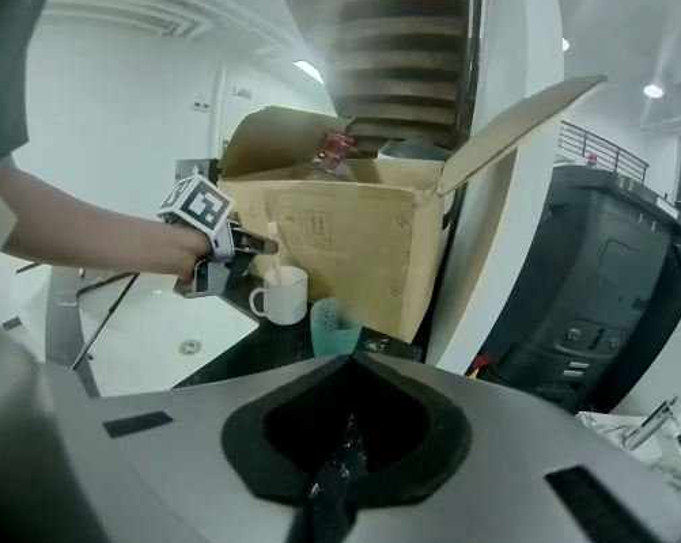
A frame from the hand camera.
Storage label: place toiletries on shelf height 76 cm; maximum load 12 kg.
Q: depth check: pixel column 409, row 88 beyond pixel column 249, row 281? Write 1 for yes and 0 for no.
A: 1
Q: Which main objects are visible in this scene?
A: A cardboard box, a white mug, a teal cup, a sink basin and a large dark grey machine or container are visible.
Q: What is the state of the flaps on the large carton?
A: They are open.
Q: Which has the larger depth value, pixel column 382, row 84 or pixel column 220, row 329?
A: Pixel column 382, row 84
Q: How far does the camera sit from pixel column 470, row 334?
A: About 20.6in
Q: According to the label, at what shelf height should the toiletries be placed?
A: 76 cm
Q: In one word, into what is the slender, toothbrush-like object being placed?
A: Mug
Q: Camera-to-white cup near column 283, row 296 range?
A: About 13.9in
